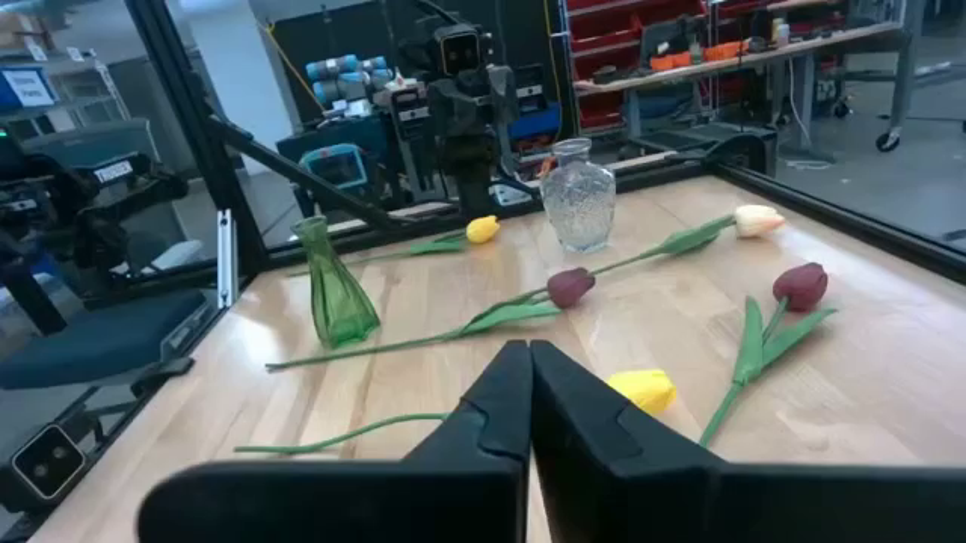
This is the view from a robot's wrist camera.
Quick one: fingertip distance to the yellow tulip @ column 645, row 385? 22.4cm
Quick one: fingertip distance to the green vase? 41.9cm
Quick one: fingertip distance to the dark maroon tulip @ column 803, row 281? 37.1cm
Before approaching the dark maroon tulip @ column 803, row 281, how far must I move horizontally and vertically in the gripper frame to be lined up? right: 24.5cm / down: 8.6cm
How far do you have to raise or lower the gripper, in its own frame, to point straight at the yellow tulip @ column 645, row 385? down: 11.8cm
